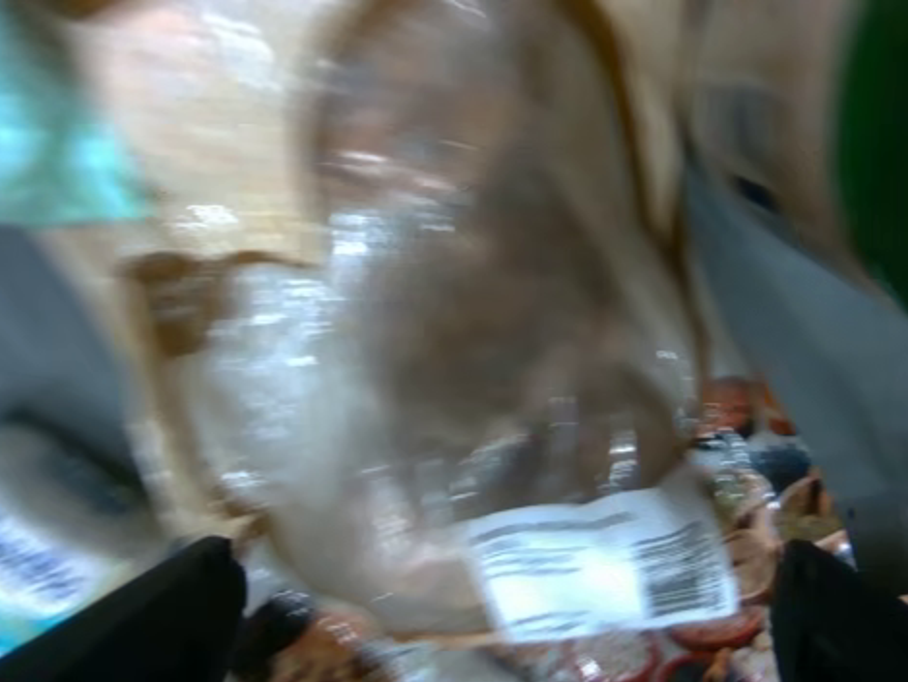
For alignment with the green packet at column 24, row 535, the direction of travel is left.
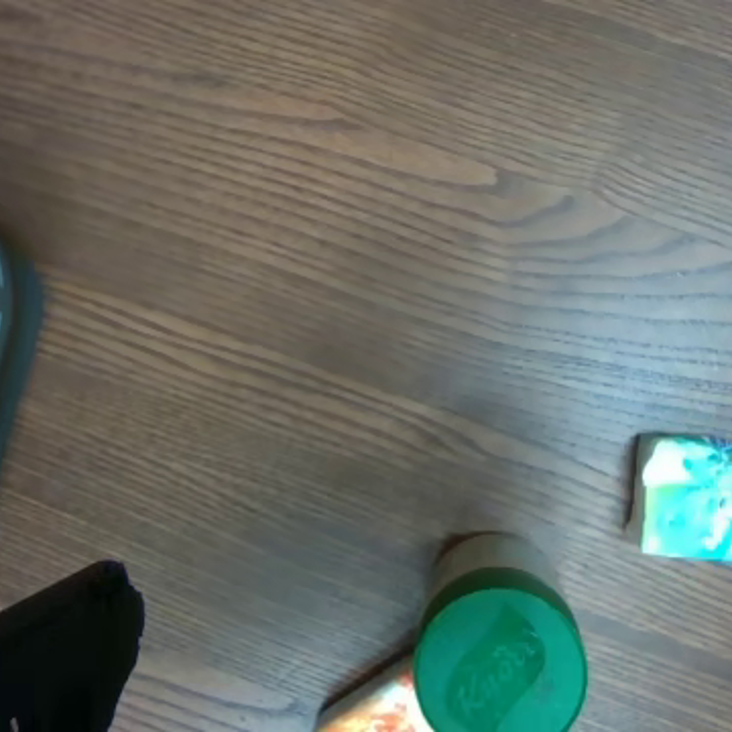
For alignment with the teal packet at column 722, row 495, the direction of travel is right.
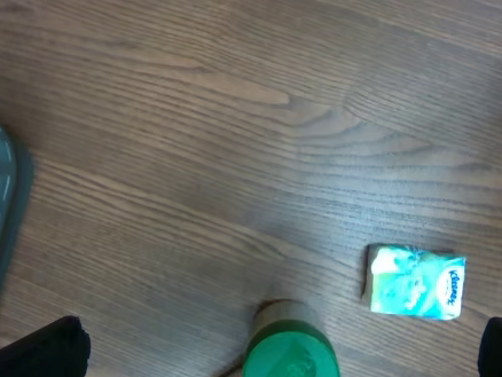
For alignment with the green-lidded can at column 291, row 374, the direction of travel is right.
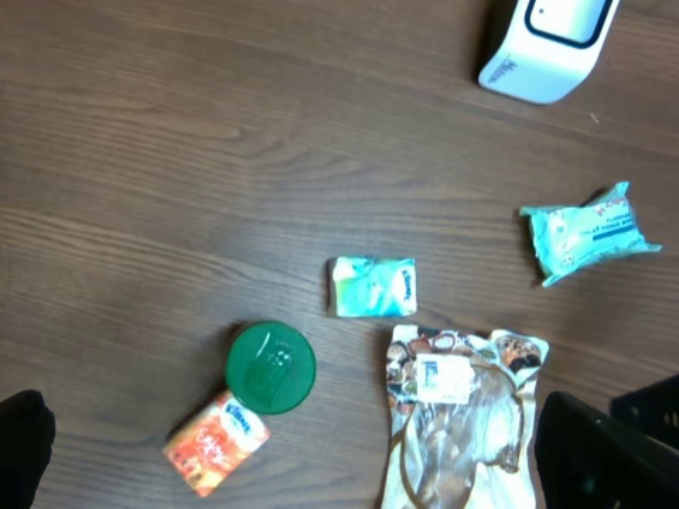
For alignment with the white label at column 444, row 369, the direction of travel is right.
